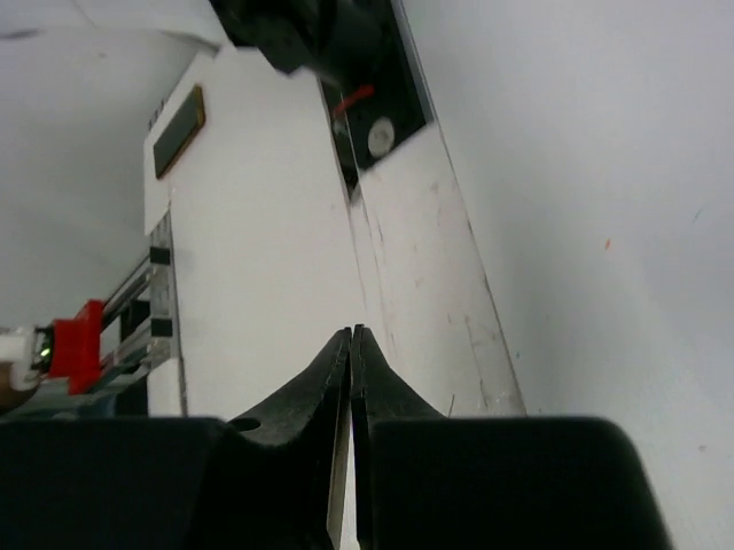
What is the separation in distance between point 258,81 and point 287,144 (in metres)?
0.12

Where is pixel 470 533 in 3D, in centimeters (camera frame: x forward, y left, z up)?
(2.9, -0.6, -1.6)

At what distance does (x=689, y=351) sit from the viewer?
0.21 m

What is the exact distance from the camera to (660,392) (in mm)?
214

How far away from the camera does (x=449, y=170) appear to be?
1.059 feet

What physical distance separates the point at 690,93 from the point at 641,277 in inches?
3.64

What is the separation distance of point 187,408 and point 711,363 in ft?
1.84

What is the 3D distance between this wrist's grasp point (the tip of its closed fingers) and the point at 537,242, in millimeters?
164

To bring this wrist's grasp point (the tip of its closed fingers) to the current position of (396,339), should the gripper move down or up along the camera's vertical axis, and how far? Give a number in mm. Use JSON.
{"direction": "down", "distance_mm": 27}

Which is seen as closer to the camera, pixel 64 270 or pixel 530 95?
pixel 530 95

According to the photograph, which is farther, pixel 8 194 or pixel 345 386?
pixel 8 194

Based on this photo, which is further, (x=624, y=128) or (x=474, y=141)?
(x=474, y=141)

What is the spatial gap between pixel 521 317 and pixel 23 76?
0.78 m

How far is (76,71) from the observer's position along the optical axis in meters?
0.67

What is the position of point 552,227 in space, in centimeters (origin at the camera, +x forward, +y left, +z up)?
(26.3, -10.6, 3.0)

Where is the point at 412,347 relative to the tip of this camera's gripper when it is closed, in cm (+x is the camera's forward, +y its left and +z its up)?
(18.0, -3.6, -3.1)

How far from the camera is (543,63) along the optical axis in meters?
0.28

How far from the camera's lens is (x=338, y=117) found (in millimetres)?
425

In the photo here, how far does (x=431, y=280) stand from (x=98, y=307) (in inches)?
24.89

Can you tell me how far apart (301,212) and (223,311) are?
0.18m

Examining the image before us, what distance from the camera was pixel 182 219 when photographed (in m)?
0.67

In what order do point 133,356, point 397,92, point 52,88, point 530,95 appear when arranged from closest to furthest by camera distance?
1. point 530,95
2. point 397,92
3. point 133,356
4. point 52,88

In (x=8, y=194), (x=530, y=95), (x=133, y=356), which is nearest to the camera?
(x=530, y=95)

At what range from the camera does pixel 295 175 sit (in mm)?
473

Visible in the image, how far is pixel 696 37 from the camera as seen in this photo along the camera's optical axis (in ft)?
0.72

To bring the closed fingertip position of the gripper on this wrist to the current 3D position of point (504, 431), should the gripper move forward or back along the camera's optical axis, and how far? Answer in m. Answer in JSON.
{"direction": "back", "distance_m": 0.116}

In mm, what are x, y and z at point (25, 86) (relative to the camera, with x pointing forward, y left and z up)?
(675, 517, 289)
